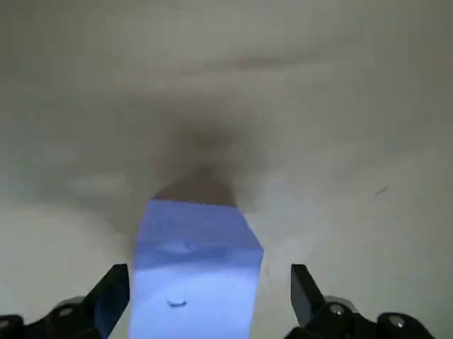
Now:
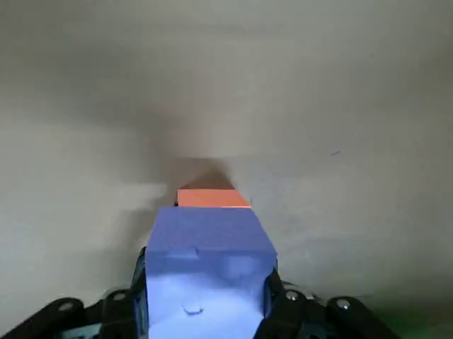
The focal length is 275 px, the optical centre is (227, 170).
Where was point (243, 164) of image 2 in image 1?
[252, 222]
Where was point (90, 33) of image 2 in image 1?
out of view
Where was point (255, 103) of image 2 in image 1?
[262, 134]
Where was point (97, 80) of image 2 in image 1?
[13, 128]
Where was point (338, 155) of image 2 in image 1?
[386, 192]
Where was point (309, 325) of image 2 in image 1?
on the gripper
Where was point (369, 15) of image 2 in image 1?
out of view
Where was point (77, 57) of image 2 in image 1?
out of view
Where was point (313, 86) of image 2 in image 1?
[345, 99]
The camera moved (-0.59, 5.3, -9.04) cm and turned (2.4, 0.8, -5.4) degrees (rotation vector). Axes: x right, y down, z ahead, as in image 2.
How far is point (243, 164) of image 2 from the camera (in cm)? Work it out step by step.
In image 1: (252, 222)
Lens distortion: small
Without the rotation = (252, 222) rotated by (-2.4, -0.8, 5.4) degrees = (243, 236)
Parallax in y = 236 - 164 = 72 px
Pixels from centre = 236 - 170 = 66 px
Depth = (focal length × move down - pixels from centre × move ahead) / parallax = (275 × 5.3 - 66 × (-9.04)) / 72 = (1457.5 - (-596.64)) / 72 = 2054.14 / 72 = 28.5 cm
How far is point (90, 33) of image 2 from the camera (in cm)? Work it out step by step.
In image 1: out of view, so can't triangulate
Depth by eye ≈ 23.9 cm
